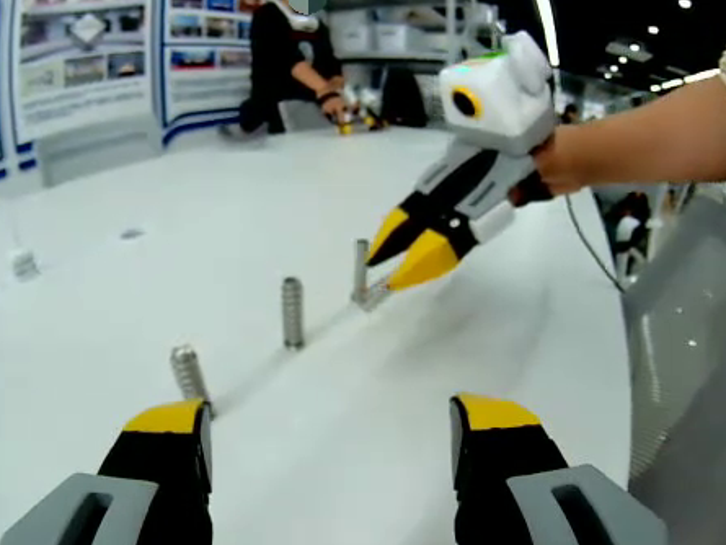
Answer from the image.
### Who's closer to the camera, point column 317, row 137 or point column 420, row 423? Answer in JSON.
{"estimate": "point column 420, row 423"}

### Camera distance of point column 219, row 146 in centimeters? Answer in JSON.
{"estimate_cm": 105.7}

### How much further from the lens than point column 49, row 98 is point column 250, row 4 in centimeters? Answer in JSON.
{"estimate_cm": 83.9}

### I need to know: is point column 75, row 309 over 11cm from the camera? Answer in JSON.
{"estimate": true}

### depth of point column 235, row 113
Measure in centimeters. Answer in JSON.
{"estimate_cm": 231.2}

